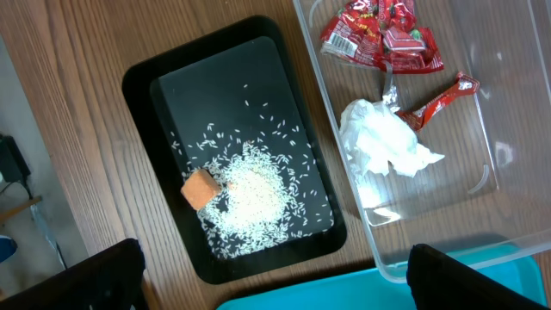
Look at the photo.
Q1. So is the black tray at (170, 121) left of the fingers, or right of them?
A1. For the black tray at (170, 121), it's left.

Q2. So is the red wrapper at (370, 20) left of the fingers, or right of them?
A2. For the red wrapper at (370, 20), it's right.

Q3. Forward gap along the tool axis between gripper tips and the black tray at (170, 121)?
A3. Still 25.8 centimeters.

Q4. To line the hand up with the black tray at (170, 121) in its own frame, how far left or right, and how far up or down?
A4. Aligning the claw with the black tray at (170, 121) in gripper coordinates takes 13.1 centimeters to the left and 4.2 centimeters down.

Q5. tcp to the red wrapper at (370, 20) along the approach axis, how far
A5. Approximately 25.6 centimeters.

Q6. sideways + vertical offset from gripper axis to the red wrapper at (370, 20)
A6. Shift 9.9 centimeters to the right and 7.2 centimeters up.

